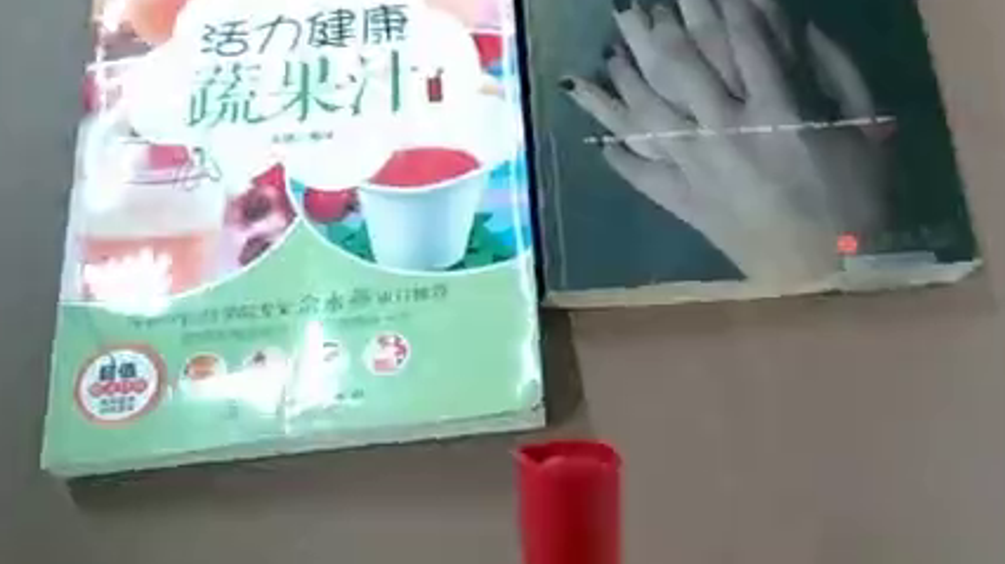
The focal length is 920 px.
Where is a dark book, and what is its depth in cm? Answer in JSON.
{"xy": [737, 112], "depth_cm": 35.7}
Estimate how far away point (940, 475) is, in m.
0.32
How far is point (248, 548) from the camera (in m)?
0.31
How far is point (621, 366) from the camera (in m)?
0.33
